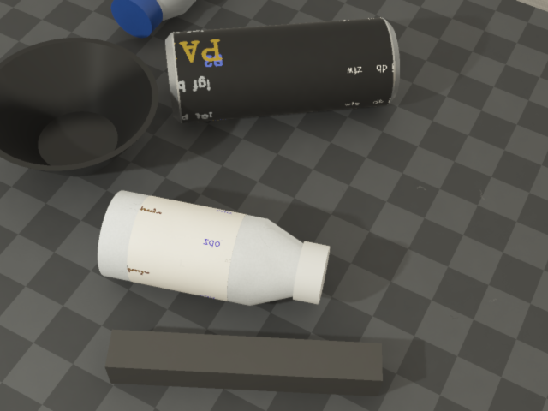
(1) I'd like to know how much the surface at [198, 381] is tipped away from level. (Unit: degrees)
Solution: 90 deg
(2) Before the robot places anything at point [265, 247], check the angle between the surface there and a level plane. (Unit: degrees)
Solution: 25 deg
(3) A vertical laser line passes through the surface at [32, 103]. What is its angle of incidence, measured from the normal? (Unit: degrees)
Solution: 55 deg
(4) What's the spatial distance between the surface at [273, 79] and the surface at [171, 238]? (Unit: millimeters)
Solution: 120mm
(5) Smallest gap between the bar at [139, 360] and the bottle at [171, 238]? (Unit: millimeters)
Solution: 18mm
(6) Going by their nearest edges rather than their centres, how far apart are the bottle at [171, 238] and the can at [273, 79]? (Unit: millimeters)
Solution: 63mm
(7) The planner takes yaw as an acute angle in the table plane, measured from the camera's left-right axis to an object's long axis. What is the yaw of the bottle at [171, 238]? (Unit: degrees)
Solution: 13 deg
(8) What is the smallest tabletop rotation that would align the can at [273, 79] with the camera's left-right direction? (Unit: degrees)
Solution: 8 deg
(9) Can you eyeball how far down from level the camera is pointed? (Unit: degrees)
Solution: 54 deg
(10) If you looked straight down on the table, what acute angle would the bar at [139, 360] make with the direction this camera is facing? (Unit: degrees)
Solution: 88 deg
